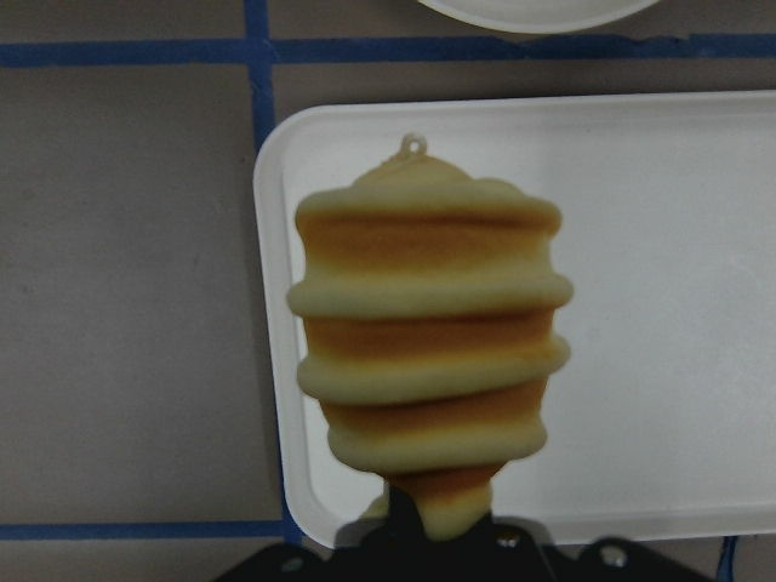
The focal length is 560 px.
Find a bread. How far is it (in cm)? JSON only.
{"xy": [429, 294], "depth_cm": 11.2}
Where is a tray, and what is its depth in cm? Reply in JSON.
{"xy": [658, 415], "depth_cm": 28.7}
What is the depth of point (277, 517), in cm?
30.2
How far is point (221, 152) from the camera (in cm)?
25.5
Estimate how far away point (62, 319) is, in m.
0.273
